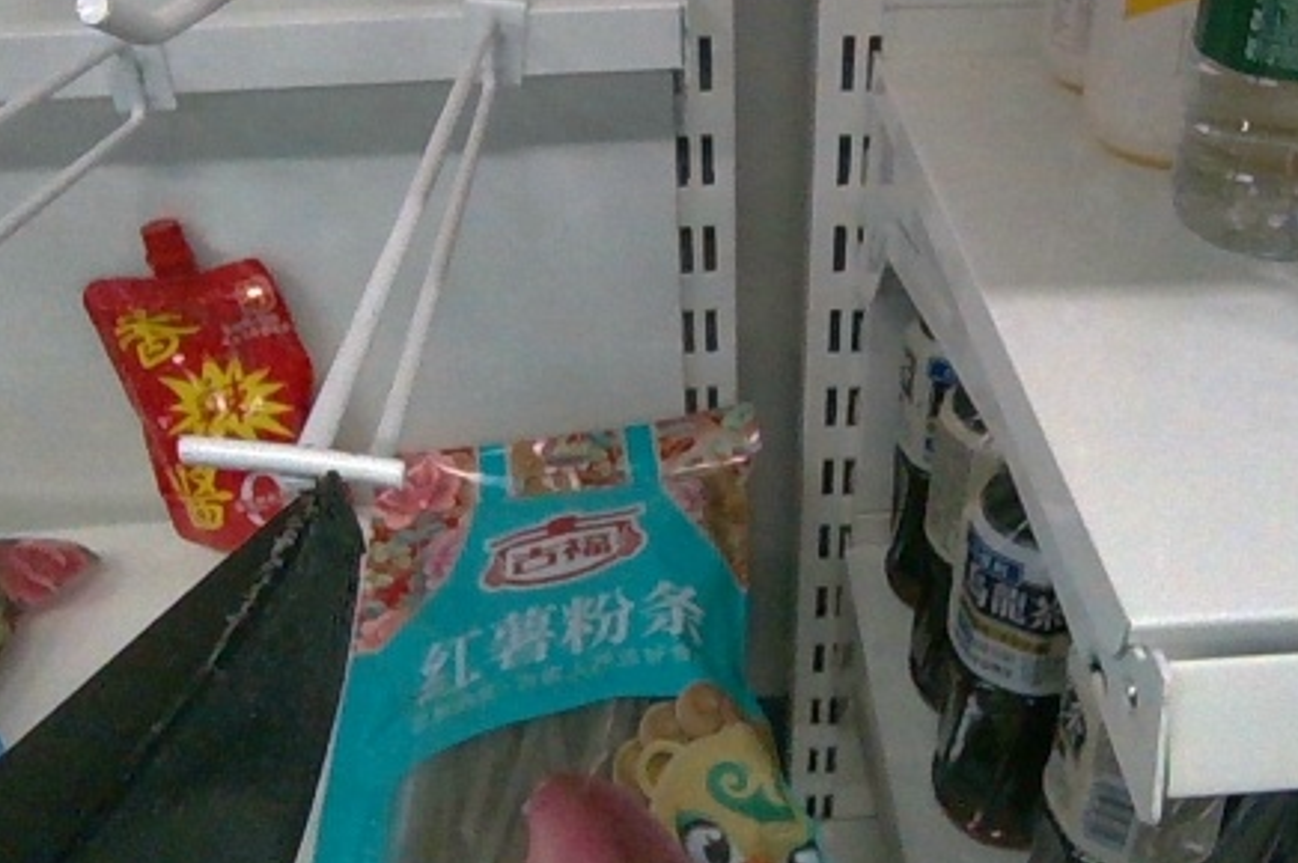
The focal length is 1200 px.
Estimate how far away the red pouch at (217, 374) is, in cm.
59.0
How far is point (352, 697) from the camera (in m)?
0.505
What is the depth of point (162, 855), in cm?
6.9
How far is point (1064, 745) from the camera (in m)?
0.414
